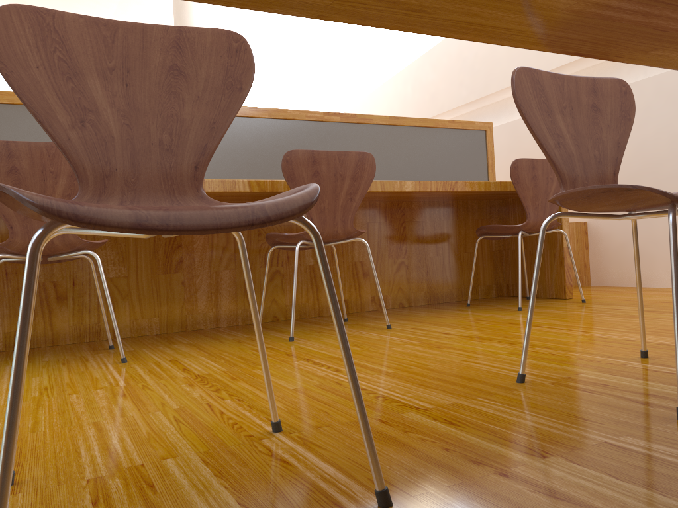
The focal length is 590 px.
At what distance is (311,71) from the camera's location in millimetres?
7677

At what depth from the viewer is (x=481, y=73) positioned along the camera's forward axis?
4613 millimetres

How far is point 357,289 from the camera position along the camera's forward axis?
9.74 feet

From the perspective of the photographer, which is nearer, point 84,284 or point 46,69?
point 46,69

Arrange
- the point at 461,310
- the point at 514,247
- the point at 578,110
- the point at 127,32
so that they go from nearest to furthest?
the point at 127,32 → the point at 578,110 → the point at 461,310 → the point at 514,247

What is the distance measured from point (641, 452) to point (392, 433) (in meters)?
0.37

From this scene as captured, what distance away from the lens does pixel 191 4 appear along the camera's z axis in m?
5.49

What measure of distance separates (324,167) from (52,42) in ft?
4.42

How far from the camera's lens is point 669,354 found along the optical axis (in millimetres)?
1472

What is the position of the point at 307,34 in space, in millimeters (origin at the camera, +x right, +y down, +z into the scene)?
(-394, -2747, 7348)

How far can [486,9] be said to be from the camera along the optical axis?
0.64m

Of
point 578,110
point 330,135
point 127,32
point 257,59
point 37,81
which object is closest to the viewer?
point 37,81

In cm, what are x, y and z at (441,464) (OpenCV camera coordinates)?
(14, 29, 82)

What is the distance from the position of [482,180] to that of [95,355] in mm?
2311

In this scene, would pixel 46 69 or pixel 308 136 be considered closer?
pixel 46 69

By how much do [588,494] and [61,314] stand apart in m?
2.18

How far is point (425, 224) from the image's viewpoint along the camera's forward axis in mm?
3169

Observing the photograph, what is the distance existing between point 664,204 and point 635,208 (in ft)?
0.17

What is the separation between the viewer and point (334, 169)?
2.18m

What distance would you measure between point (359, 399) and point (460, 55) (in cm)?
461

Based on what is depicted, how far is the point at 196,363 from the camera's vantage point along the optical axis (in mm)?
1745

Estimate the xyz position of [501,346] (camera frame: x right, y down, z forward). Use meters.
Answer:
(0.48, 0.27, 1.73)

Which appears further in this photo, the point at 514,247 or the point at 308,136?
the point at 514,247
